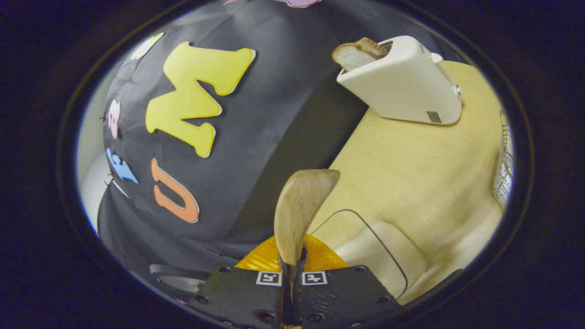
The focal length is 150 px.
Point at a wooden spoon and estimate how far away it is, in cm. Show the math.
Location: (299, 210)
Edges: (277, 200), (314, 218)
Size in the image = √((314 - 277)² + (218 - 200)²) = 41 px
Actual size ≈ 2.4 cm
Distance = focal length · actual size / size in the image = 150 · 2.4 / 41 = 8.8 cm
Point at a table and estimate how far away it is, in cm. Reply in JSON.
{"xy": [411, 160], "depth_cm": 21.3}
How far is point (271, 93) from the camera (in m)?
0.315
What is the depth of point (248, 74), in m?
0.270
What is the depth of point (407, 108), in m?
0.192
